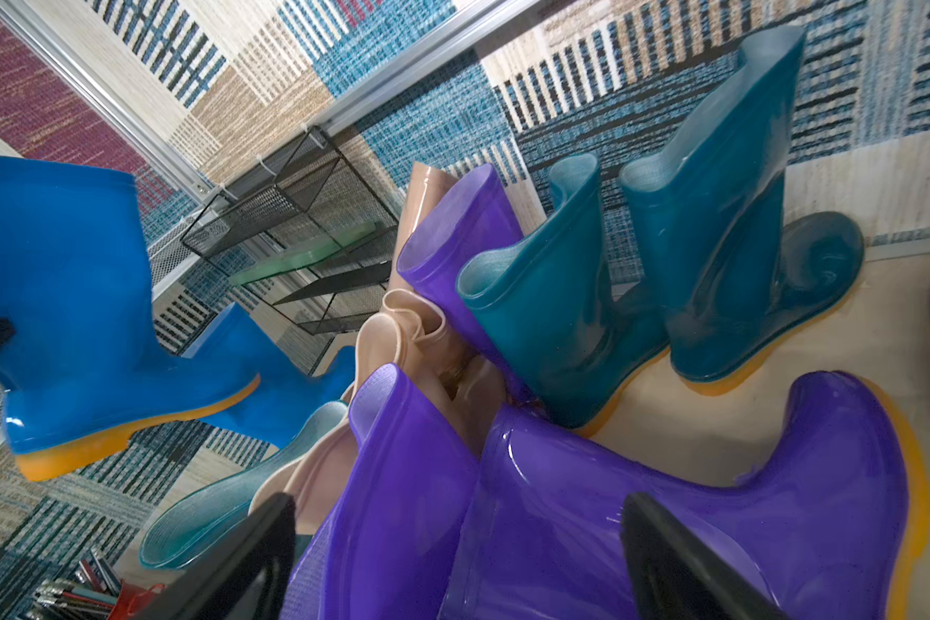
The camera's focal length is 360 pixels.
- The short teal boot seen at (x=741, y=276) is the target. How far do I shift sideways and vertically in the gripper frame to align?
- Go 248 millimetres to the right and 25 millimetres down.
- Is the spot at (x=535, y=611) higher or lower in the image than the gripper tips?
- The spot at (x=535, y=611) is lower in the image.
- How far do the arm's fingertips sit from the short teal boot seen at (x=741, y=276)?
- Distance is 343 millimetres.
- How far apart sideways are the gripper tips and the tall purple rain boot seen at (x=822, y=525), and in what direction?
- 233 millimetres to the right.
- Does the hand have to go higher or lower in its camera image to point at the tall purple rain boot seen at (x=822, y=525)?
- Move the hand down.
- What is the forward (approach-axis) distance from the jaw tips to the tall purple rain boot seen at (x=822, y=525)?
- Roughly 88 millimetres.
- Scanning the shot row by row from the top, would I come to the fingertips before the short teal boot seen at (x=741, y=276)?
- No.
